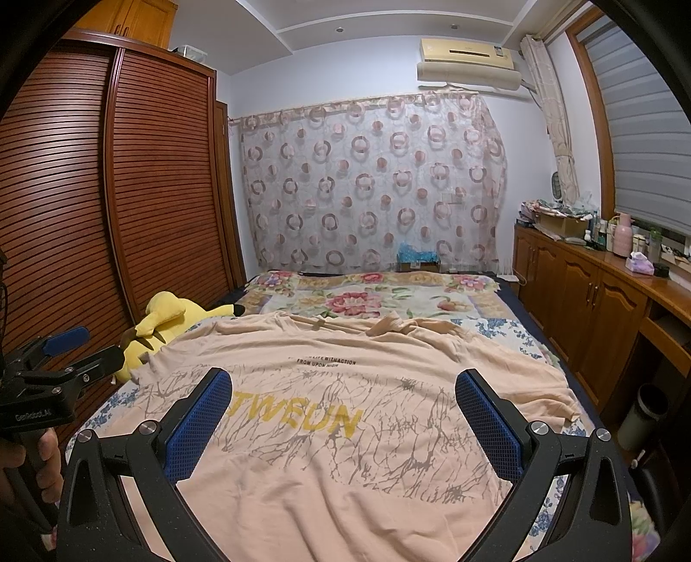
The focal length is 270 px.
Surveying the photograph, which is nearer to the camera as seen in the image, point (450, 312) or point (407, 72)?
point (450, 312)

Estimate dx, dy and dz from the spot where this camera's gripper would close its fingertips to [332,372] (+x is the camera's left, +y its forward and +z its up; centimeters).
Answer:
(1.5, 22.9, -6.0)

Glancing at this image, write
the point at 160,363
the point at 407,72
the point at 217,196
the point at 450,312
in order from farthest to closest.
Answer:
1. the point at 407,72
2. the point at 217,196
3. the point at 450,312
4. the point at 160,363

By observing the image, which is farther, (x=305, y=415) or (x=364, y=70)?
(x=364, y=70)

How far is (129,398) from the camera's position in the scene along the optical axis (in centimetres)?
31.2

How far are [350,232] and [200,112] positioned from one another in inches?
57.51

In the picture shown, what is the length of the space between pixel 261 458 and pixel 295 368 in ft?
0.50

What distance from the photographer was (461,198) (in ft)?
6.13

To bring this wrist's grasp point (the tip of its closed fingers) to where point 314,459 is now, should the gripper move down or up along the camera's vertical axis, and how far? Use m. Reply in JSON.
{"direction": "down", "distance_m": 0.117}

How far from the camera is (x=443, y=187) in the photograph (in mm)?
1888

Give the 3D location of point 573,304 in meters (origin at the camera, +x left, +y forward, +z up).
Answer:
(-1.244, 1.099, -0.027)

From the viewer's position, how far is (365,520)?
0.560 feet

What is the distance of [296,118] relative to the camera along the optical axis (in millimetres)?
1906

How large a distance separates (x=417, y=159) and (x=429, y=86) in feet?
2.18

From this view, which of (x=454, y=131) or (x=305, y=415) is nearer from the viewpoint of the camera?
(x=305, y=415)

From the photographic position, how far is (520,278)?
71.44 inches

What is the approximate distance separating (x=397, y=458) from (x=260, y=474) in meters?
0.13

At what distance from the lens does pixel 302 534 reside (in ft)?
0.53

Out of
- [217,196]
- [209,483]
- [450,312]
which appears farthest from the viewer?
[217,196]

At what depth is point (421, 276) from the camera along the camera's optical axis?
1470mm

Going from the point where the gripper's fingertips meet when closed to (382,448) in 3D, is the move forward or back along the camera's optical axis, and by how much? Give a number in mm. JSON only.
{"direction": "forward", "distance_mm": 110}

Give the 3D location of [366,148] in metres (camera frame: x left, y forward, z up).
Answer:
(-0.187, 1.911, 1.180)

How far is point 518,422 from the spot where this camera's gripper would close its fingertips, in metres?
0.08

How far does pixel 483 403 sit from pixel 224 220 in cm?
159.4

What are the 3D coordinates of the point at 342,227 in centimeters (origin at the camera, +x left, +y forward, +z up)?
(0.1, 218.7, 58.5)

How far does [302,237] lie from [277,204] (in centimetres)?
36.6

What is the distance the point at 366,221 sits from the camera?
2.13m
